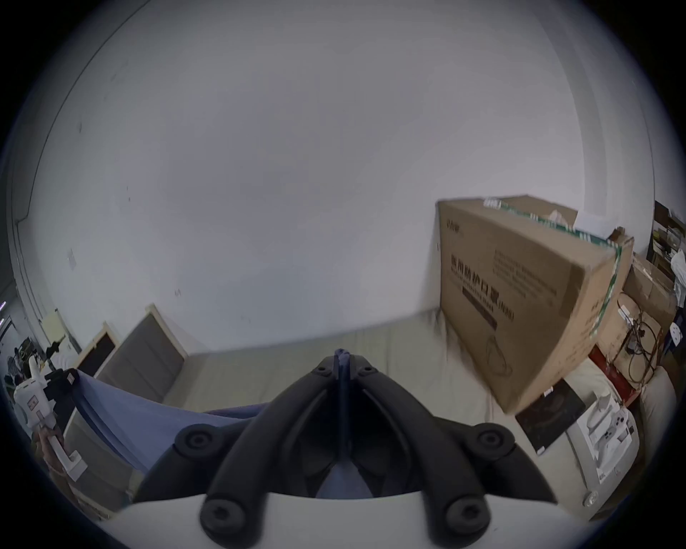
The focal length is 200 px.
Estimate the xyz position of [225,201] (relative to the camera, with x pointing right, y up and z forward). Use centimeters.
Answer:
(-44.0, 27.6, 65.0)

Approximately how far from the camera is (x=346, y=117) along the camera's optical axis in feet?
1.81

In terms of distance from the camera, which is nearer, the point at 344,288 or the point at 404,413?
the point at 404,413

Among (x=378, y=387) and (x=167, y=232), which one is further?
(x=167, y=232)

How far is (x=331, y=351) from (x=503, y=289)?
693mm

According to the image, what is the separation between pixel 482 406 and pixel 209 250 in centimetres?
114.9

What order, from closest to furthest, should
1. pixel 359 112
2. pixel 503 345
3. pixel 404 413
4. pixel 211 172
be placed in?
pixel 404 413, pixel 503 345, pixel 359 112, pixel 211 172

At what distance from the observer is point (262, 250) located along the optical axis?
2.452ft

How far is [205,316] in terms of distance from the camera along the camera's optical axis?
34.16 inches

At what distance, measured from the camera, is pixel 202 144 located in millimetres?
536

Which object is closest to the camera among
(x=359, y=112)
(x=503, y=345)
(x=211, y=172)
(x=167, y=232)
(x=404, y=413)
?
(x=404, y=413)

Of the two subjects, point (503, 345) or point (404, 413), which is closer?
point (404, 413)

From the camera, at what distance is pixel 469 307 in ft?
2.08

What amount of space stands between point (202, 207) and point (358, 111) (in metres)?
0.68

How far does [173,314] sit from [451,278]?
4.593 feet

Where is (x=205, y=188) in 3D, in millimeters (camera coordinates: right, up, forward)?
(-523, 329, 617)

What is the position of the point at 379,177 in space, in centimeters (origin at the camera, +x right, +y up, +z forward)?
(12.8, 34.3, 65.6)

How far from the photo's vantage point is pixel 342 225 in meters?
0.73

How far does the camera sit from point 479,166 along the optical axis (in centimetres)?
63.0

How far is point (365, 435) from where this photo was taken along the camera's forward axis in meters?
0.07

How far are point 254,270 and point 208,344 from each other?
606 mm

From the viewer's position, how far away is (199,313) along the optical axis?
85.7cm

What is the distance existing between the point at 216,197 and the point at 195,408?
91.0 centimetres
